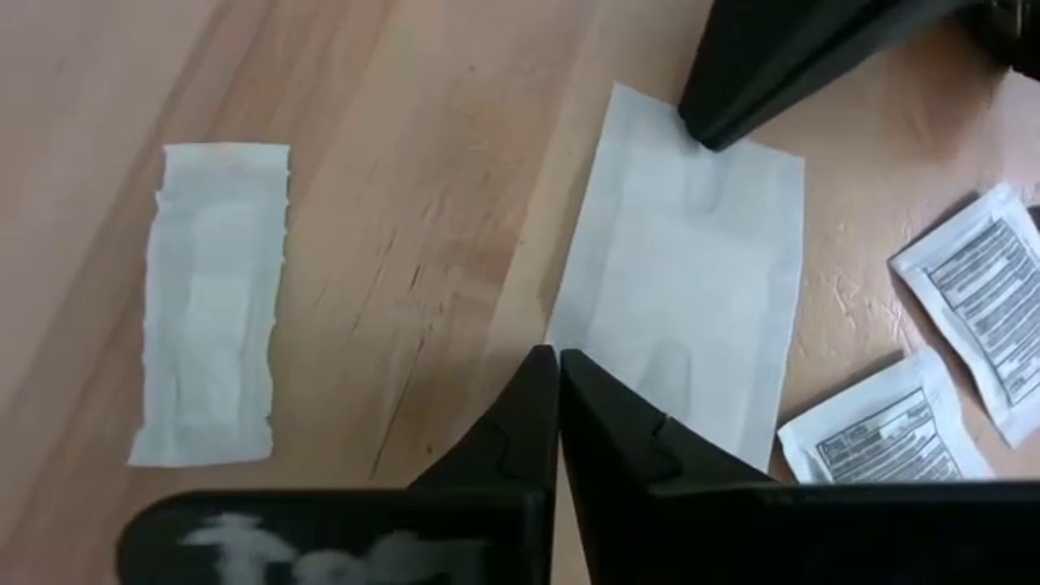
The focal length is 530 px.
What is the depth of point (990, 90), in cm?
14.1
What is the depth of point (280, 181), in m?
0.111
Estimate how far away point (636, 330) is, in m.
0.126
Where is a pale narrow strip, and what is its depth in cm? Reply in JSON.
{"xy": [212, 301], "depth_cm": 10.4}
